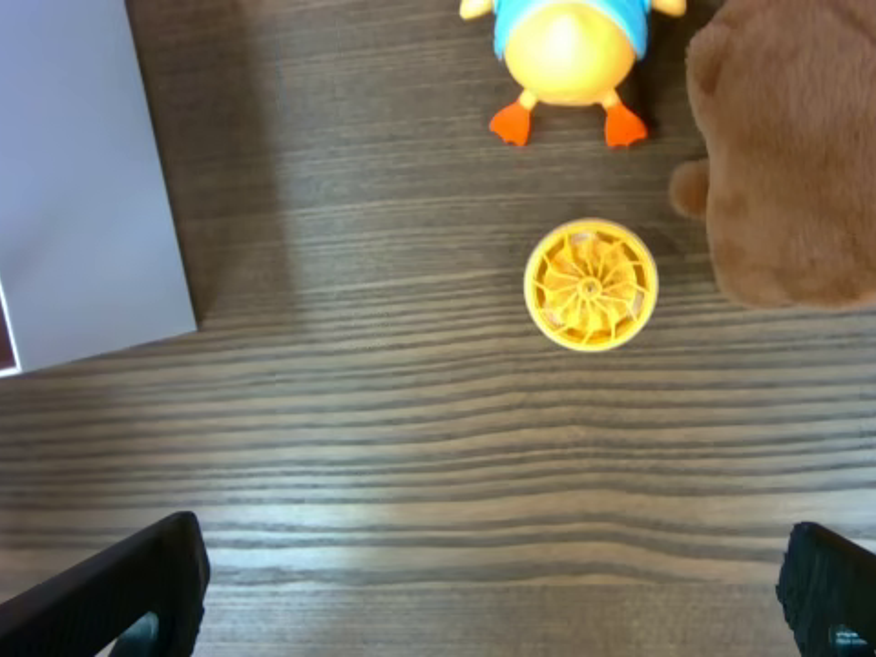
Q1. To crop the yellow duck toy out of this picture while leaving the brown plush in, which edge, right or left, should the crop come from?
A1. Left

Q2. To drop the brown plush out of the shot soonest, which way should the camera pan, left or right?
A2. Left

